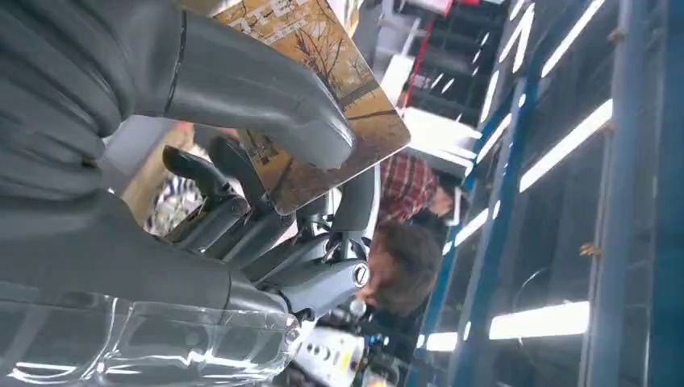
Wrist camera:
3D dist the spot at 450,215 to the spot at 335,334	3.9 ft
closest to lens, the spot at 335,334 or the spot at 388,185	the spot at 335,334
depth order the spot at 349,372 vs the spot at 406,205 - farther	the spot at 406,205
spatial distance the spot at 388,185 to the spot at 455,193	1.7 ft
